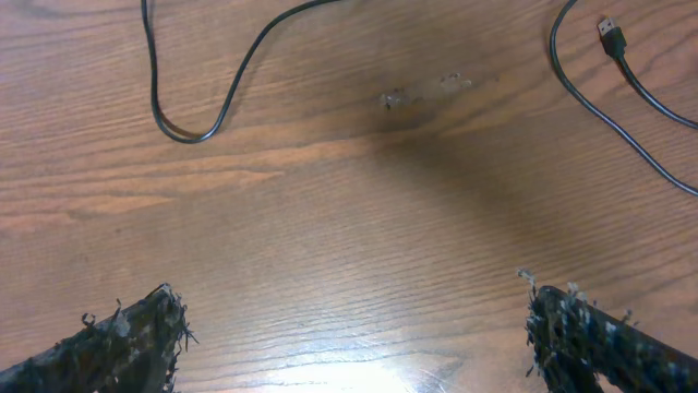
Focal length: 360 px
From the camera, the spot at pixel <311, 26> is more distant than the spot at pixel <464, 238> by 4.6cm.
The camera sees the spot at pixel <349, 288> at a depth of 29.5cm.
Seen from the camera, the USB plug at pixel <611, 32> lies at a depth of 29.8cm.
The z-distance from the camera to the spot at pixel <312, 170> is 31.5cm.
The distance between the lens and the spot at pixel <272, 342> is 29.4cm.
